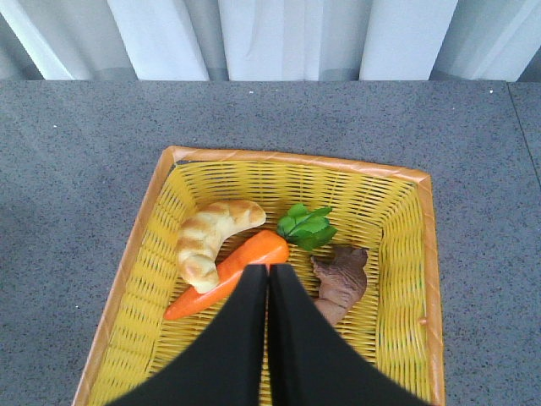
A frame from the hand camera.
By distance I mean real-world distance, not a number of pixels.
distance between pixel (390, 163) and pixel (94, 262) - 36.4cm.
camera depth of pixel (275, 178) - 45.9cm.
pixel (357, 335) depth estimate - 41.5cm.
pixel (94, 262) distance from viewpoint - 46.4cm.
